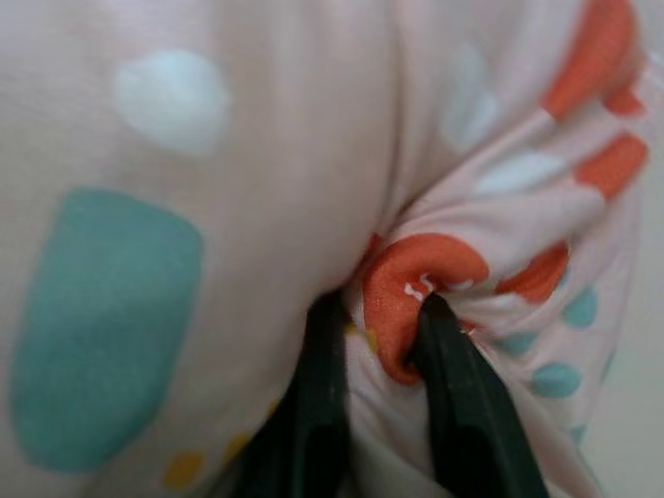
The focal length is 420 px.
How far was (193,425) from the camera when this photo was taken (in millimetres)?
61

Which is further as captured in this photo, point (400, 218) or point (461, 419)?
point (400, 218)

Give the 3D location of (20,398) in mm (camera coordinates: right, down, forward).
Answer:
(-48, 24, 64)

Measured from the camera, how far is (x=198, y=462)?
0.204 feet

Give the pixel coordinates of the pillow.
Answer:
(260, 156)

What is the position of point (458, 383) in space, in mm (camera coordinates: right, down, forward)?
(21, 23, 70)

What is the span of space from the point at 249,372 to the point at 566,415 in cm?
6.3

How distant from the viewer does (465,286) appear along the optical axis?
0.084 meters

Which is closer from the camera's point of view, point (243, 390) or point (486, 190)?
point (243, 390)

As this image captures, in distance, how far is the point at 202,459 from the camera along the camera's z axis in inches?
2.45

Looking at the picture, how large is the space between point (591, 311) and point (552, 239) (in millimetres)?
33

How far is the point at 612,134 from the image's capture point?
9.4 cm

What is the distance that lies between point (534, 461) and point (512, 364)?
34mm

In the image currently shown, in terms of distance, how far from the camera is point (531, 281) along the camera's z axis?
8.9 cm

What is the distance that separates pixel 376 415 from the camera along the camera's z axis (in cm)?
7.6

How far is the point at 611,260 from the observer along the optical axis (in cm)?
11.2
